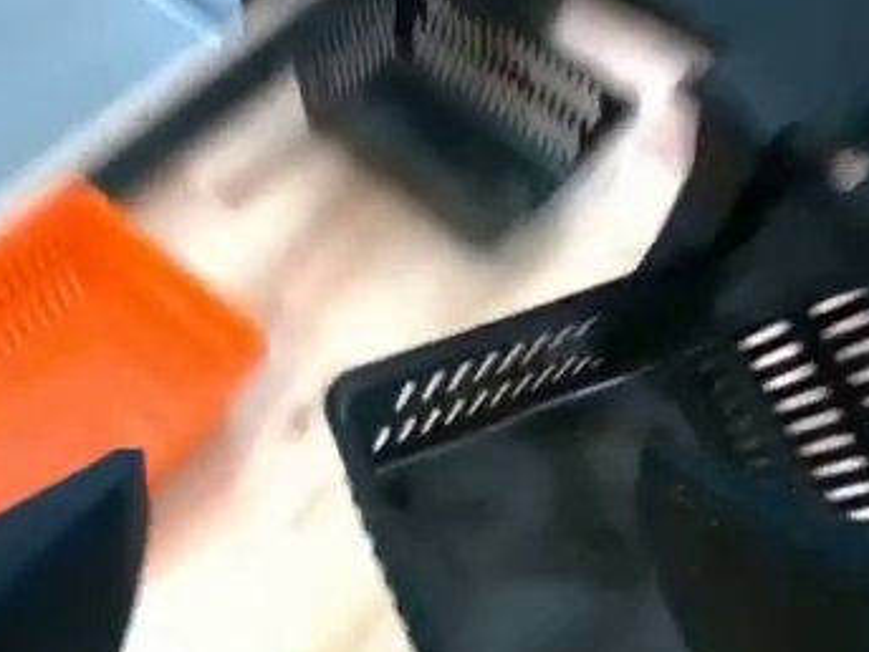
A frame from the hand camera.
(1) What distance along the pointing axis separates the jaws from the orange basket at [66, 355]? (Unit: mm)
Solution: 248 mm
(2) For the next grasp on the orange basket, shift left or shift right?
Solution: left
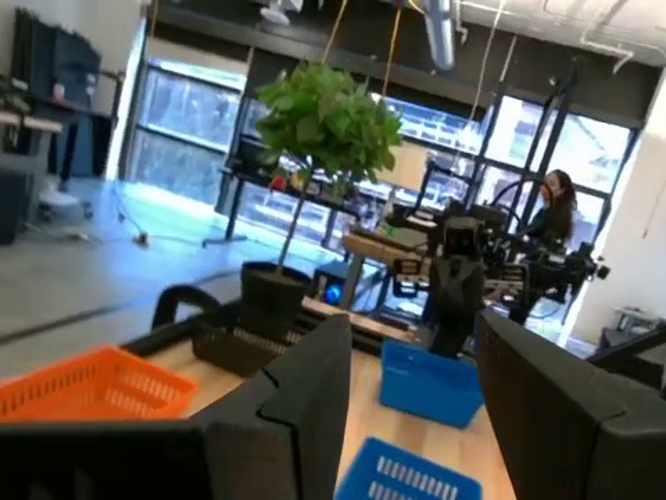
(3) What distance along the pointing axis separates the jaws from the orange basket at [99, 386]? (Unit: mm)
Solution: 269 mm
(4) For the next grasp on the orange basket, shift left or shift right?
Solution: left
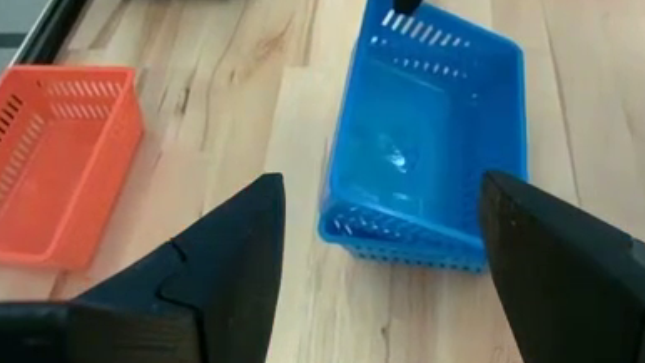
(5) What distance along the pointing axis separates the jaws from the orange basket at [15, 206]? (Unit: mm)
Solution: 258 mm
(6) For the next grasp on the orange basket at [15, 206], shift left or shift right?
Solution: left
